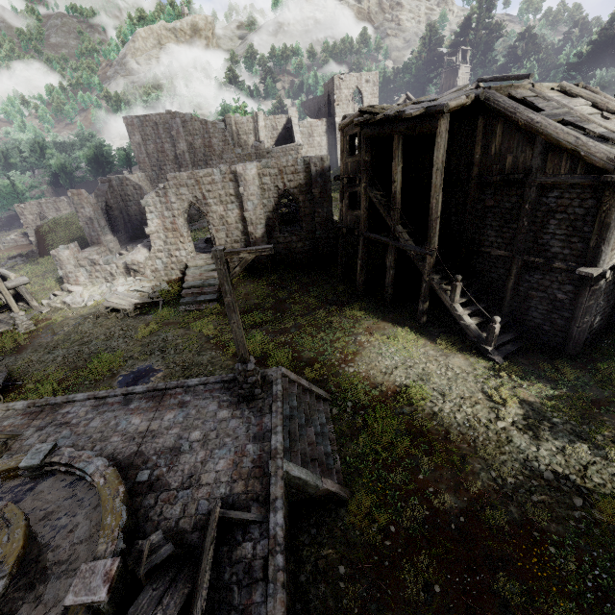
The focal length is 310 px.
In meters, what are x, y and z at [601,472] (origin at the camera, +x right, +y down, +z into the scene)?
(7.73, 4.34, 8.10)

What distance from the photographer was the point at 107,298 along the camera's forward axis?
2225cm

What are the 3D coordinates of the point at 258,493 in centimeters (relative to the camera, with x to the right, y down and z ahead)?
(-113, 423, 700)

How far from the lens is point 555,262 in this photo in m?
11.4

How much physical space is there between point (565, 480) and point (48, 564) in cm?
1173

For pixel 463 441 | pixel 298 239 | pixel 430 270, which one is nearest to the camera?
pixel 463 441

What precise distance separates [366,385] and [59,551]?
30.7 feet

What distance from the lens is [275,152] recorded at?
126ft

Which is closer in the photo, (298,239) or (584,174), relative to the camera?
(584,174)

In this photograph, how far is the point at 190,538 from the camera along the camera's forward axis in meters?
6.30

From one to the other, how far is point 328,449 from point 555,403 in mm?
7778

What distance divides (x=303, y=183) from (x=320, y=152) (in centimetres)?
2585

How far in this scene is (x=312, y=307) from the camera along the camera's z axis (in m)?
19.0

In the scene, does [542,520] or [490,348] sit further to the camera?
[490,348]

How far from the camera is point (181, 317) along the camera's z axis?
61.7 feet

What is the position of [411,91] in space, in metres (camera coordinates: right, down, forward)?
(20.60, -42.62, 60.75)

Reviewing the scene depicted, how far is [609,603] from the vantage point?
6.02 m

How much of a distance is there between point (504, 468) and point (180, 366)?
1282 cm

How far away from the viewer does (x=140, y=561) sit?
5422 mm

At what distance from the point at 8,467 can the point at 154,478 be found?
343cm

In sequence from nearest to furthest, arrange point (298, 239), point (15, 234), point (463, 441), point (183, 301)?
point (463, 441), point (183, 301), point (298, 239), point (15, 234)

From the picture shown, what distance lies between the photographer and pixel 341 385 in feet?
39.4

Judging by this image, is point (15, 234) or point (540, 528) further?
point (15, 234)
